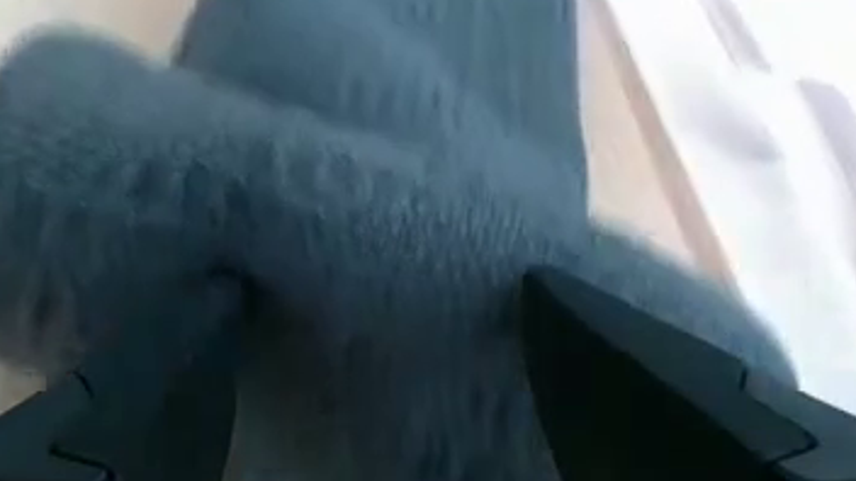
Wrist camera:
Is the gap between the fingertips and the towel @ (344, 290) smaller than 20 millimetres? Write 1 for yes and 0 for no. 1
